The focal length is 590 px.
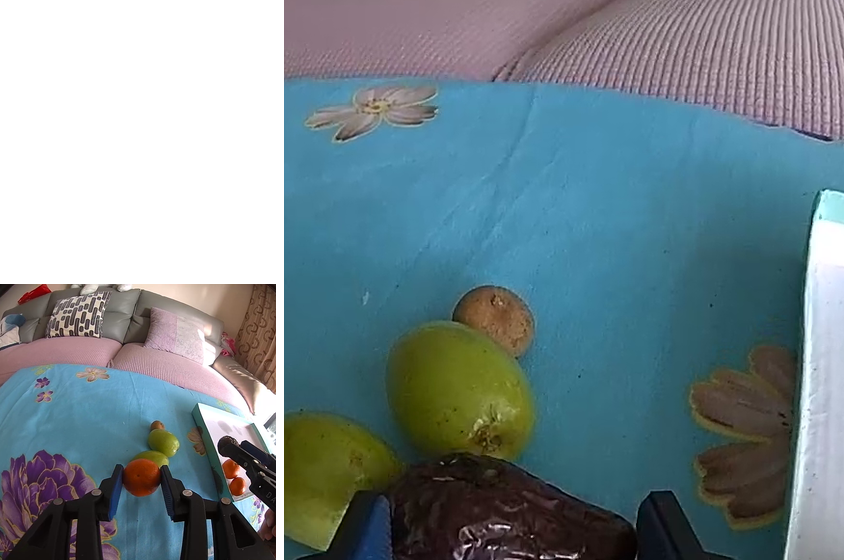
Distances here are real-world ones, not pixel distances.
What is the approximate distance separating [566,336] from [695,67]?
0.923 ft

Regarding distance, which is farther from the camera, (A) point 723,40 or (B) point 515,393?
(A) point 723,40

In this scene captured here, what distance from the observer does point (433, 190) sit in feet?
0.902

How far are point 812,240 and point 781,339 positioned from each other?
0.037 meters

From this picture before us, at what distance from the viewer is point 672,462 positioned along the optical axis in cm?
16.1

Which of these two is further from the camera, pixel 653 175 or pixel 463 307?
pixel 653 175

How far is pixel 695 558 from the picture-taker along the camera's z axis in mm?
90

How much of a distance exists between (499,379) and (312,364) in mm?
83

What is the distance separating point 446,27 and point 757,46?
28.3 centimetres

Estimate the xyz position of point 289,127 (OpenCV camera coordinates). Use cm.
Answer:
(-17.5, -10.5, 34.7)

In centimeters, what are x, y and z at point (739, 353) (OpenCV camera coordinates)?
(5.9, 2.4, 19.3)

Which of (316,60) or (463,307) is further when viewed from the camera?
(316,60)

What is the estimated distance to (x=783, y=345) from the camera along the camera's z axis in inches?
7.64

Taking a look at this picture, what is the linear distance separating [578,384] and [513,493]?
0.069 m

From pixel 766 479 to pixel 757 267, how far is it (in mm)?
95

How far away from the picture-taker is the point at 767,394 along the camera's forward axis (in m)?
0.178

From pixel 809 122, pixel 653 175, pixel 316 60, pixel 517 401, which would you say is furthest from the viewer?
pixel 316 60

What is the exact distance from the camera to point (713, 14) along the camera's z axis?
1.588ft

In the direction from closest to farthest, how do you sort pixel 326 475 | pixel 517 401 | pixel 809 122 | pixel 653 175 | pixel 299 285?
1. pixel 326 475
2. pixel 517 401
3. pixel 299 285
4. pixel 653 175
5. pixel 809 122

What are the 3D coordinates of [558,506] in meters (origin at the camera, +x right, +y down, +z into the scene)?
(-0.001, 0.048, 0.118)

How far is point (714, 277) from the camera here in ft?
0.729

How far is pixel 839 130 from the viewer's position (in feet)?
1.147

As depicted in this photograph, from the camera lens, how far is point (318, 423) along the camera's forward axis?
0.140 metres
